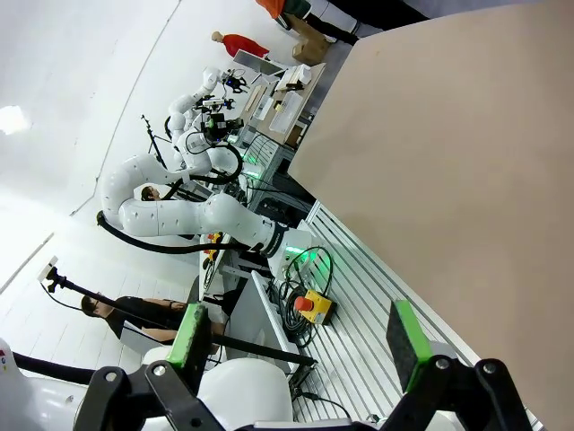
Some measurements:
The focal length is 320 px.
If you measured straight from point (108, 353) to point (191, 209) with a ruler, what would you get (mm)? Roughly 2676 mm.
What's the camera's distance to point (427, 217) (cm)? Roughly 51.0 cm.
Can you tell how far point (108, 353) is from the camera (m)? Close to 2.715 m.
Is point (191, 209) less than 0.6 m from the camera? No
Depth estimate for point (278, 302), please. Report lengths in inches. The depth is 45.5 in.
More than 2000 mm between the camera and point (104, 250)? Yes
